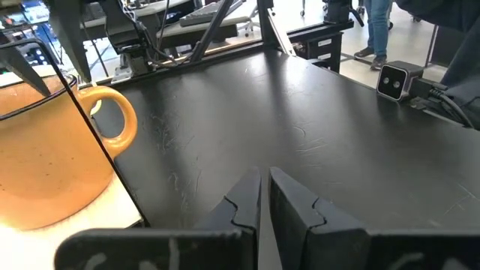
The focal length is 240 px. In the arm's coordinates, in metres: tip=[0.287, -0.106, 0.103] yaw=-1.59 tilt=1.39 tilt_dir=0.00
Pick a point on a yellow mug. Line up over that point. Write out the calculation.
Yellow mug: pixel (55, 167)
Going straight down, the gripper lands: below the picture
Offset right in the picture ≈ -0.163 m
Offset up in the picture ≈ 0.069 m
Picture right, in the arm's axes = (cos(yaw), sin(yaw)) = (cos(-1.59), sin(-1.59)) = (-0.019, -1.000)
Picture up, in the arm's axes = (-sin(yaw), cos(yaw)) = (1.000, -0.019)
Move = offset right × picture right + offset up × picture up = -0.163 × (-0.019, -1.000) + 0.069 × (1.000, -0.019) = (0.072, 0.162) m
New position = tip + move = (0.287, -0.106) + (0.072, 0.162) = (0.359, 0.056) m
Length of the move = √(0.072² + 0.162²) = 0.177 m
Lined up already (within 0.02 m)? 0.177 ≥ 0.02, so no
